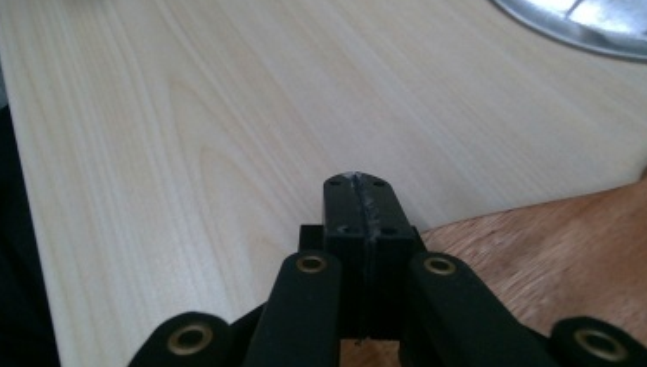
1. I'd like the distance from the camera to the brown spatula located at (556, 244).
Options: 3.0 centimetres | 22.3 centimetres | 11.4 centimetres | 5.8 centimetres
11.4 centimetres
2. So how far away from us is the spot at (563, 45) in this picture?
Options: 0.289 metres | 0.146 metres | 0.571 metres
0.146 metres
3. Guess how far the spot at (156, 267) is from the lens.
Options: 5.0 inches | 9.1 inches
5.0 inches
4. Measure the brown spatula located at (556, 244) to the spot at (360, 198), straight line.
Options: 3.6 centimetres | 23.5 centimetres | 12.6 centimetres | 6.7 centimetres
6.7 centimetres
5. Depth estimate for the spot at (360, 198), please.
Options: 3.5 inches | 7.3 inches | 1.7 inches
3.5 inches
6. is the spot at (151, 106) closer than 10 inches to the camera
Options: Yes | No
Yes
